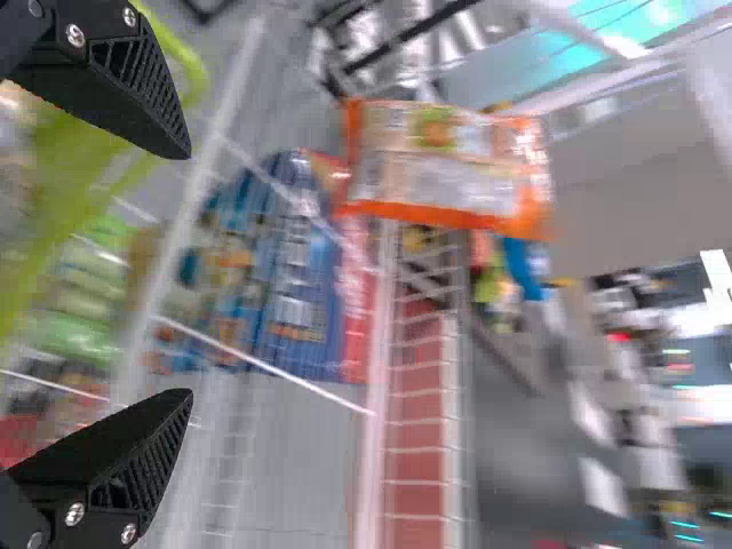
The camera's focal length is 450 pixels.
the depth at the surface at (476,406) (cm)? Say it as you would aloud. Three hundred seven centimetres
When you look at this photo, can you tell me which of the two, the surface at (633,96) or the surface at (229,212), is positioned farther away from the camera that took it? The surface at (633,96)
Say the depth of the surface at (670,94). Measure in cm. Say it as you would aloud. One hundred fifty-three centimetres
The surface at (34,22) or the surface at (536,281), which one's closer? The surface at (34,22)
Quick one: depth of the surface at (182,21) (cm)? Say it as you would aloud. One hundred sixty-three centimetres
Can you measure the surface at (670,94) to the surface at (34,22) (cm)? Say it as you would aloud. One hundred ninety centimetres
